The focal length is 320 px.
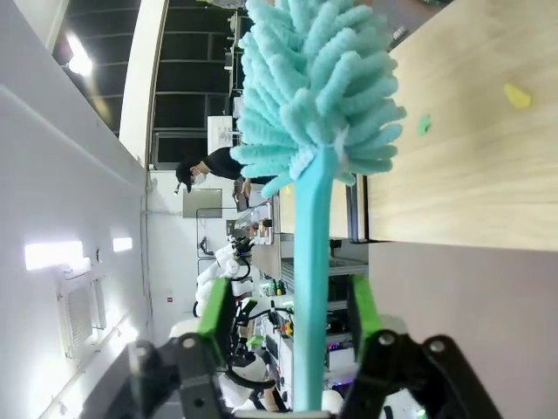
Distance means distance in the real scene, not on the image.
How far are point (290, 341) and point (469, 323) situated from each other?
1833mm

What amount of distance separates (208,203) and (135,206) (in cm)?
141.9

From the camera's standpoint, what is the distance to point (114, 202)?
3.75 m

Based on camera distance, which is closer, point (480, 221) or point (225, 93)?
point (480, 221)

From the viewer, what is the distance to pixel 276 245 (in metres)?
2.18

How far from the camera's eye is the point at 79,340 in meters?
2.30

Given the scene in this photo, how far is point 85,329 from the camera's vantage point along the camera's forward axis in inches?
97.47

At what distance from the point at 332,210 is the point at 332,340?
6.982 ft

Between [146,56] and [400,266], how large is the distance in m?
5.55

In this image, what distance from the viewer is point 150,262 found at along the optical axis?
560.6 cm

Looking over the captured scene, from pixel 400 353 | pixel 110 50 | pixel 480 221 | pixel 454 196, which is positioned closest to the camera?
pixel 400 353

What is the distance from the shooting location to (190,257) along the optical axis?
576.3 cm

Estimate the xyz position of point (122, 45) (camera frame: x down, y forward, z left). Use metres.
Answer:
(-2.995, 4.489, 2.750)

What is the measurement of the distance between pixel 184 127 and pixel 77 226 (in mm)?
3373

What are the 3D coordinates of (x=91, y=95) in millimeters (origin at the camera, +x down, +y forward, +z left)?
(-2095, 4519, 3249)

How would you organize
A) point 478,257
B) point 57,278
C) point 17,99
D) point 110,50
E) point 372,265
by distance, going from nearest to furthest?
point 478,257 → point 372,265 → point 17,99 → point 57,278 → point 110,50

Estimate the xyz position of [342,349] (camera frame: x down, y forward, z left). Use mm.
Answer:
(1065, 2323, -507)

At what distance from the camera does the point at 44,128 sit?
1.85 meters

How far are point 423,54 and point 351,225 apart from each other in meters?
0.22

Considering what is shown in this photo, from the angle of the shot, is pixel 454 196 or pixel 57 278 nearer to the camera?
pixel 454 196

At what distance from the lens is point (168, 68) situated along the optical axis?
5088 millimetres

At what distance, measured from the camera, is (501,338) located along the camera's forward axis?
46.8cm

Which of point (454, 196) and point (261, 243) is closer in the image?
point (454, 196)
